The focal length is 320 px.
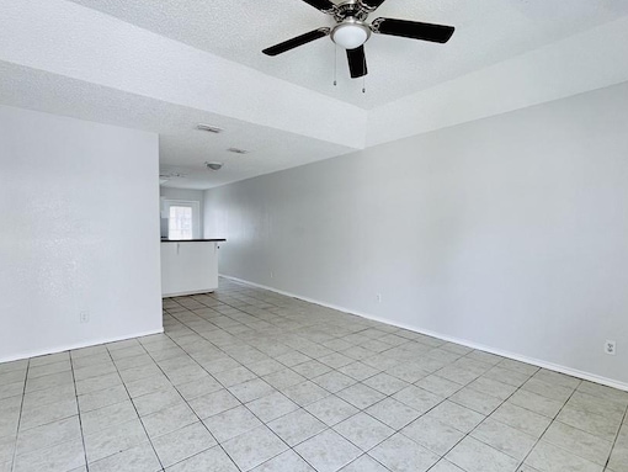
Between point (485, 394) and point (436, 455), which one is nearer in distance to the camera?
point (436, 455)

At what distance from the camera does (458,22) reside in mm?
2288

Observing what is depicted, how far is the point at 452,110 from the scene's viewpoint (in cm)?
338

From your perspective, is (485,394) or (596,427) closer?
(596,427)

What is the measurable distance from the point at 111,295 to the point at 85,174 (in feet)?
4.31

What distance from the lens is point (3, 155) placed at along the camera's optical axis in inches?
121

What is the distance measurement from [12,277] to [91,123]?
168cm

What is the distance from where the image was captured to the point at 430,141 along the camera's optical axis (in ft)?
12.2

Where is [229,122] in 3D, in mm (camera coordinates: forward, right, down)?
(3359, -862, -1173)

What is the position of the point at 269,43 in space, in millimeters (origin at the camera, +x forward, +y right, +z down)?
(2629, -356, -1564)

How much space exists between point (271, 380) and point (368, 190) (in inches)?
111

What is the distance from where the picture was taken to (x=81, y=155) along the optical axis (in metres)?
3.43

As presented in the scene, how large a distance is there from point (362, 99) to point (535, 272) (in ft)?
8.52

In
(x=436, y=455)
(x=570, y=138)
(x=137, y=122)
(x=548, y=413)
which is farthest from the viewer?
(x=137, y=122)

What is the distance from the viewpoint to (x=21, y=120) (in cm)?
313

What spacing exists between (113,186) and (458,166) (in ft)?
12.4

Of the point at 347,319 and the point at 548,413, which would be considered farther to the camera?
the point at 347,319

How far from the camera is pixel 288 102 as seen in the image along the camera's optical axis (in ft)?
11.4

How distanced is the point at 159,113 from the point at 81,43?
0.82 metres

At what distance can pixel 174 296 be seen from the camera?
5.96 m

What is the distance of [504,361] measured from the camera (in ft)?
9.84

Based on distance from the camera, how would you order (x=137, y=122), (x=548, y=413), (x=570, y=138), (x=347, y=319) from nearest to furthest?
(x=548, y=413) → (x=570, y=138) → (x=137, y=122) → (x=347, y=319)

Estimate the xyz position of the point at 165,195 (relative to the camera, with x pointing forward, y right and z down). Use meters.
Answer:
(8.93, -4.02, -1.11)
